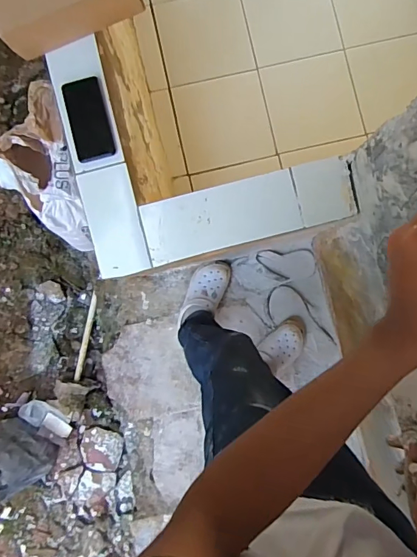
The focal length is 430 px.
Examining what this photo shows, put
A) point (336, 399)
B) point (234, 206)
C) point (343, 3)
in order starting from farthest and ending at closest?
point (343, 3)
point (234, 206)
point (336, 399)

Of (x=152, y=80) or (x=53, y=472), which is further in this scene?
(x=53, y=472)

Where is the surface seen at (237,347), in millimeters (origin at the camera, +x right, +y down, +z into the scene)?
(62, 128, 855)

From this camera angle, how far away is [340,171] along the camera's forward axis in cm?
77.9

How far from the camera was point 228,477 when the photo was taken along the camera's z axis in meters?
0.386

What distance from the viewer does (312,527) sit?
495 millimetres

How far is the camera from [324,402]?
0.377 meters

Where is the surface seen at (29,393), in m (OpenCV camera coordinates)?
(-0.623, 0.390, 1.634)

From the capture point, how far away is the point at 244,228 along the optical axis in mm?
819

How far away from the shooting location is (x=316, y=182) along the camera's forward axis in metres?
0.783

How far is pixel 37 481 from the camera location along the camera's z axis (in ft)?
5.390

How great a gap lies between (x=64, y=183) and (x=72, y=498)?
120.1 centimetres

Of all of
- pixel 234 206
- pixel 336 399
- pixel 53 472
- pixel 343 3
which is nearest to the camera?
pixel 336 399

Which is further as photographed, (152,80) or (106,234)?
(152,80)

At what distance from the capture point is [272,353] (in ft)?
4.391

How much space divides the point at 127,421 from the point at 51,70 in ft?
3.635

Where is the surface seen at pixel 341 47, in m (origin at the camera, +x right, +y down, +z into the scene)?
(0.454, -0.789, 1.332)

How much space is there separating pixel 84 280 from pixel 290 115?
0.918 meters

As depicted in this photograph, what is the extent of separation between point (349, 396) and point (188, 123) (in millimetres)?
1217

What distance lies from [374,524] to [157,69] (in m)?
1.358

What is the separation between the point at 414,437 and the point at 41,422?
1.400m

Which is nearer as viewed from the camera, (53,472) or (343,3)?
(343,3)

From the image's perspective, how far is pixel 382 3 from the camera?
4.328 ft
